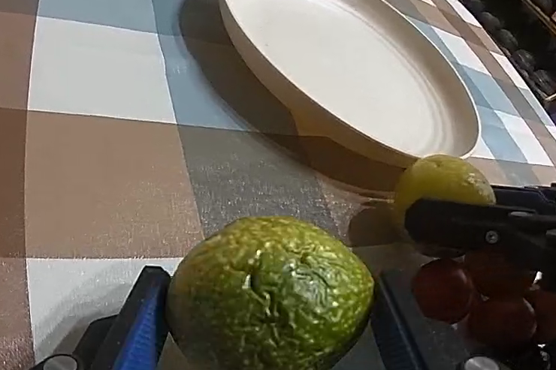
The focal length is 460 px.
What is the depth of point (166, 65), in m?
0.220
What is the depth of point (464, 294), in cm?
17.8
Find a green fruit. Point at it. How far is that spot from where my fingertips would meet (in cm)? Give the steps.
Where the fingertips would meet: pixel (269, 277), depth ~ 13.1 cm
Green fruit: pixel (270, 299), depth ~ 9.5 cm
Forward = object depth - fingertip depth = 9.5 - 13.1 = -3.6 cm
Right of the fingertips ~ 0.0 cm
Down from the fingertips ~ -0.4 cm
Straight-line distance = sqrt(forward**2 + right**2 + down**2) = sqrt((-3.6)**2 + 0.0**2 + (-0.4)**2) = 3.6 cm
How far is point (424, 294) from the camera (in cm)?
18.1
